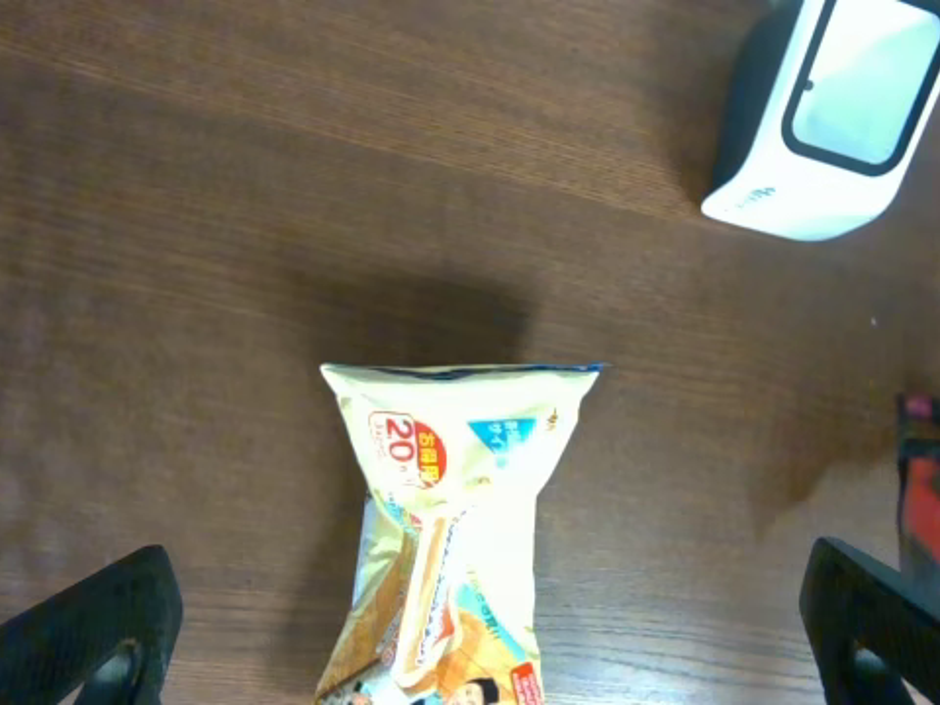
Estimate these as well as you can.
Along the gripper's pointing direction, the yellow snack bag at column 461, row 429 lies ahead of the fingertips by 170 mm.
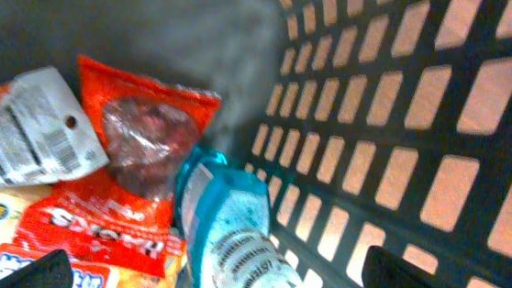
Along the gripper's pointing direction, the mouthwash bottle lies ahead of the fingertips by 7 mm.
